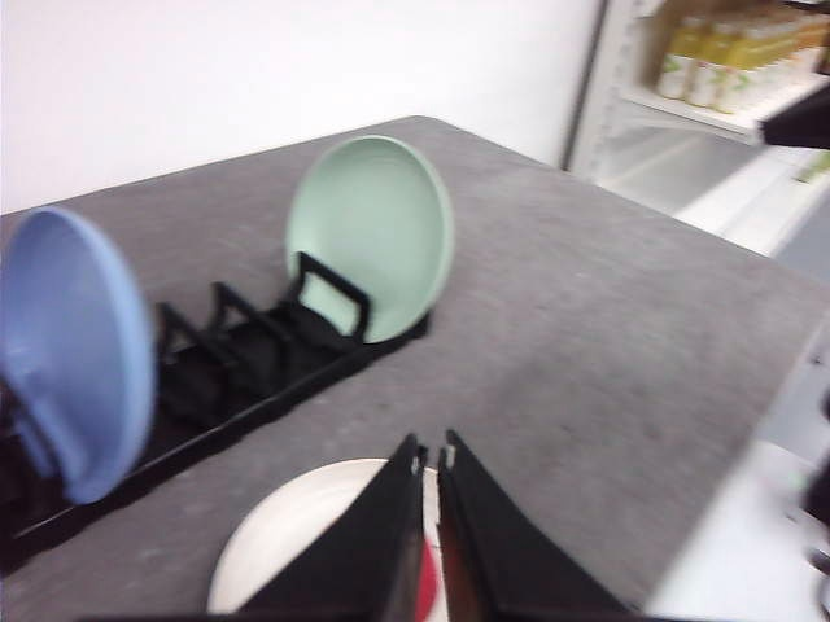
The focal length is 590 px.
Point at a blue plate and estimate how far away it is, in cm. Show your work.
Position in the image: (75, 349)
Edges: (77, 215), (77, 502)
Size in pixels = 502 − 215 = 287 px
Actual size ≈ 19.3 cm
Distance from the camera = focal length × actual size / size in pixels = 590 × 19.3 / 287 = 39.7 cm
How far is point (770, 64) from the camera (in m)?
1.527
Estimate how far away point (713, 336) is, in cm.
69.0
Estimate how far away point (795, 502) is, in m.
0.508
